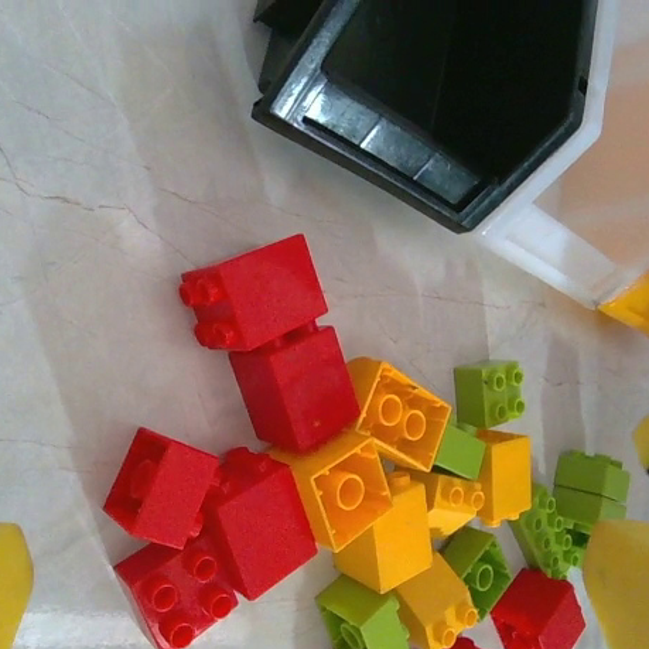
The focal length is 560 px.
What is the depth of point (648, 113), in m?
0.32
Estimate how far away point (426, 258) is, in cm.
28.7
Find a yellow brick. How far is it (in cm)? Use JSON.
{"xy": [392, 552], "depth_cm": 23.1}
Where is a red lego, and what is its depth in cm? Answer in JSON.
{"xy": [248, 300], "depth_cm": 19.2}
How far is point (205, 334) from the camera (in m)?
0.20
